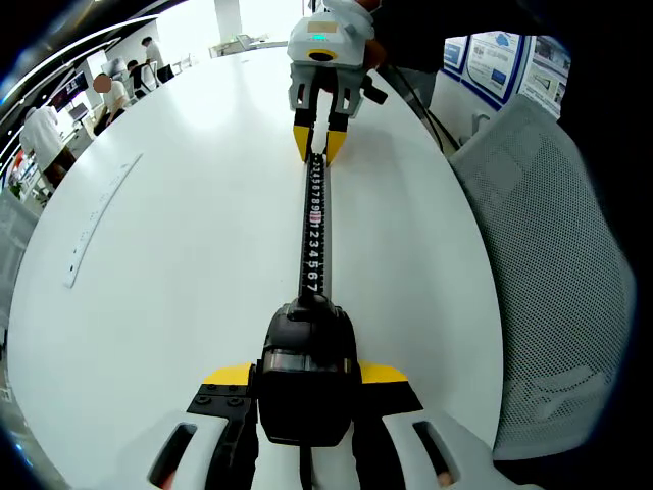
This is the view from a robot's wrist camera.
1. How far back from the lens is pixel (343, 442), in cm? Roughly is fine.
12 centimeters
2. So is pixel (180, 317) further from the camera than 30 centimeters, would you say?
nope
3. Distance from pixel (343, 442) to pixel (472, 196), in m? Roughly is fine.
0.35 meters
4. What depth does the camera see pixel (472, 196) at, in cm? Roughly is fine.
26 centimeters
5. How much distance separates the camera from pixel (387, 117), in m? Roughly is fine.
0.34 meters
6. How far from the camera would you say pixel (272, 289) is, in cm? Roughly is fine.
18 centimeters
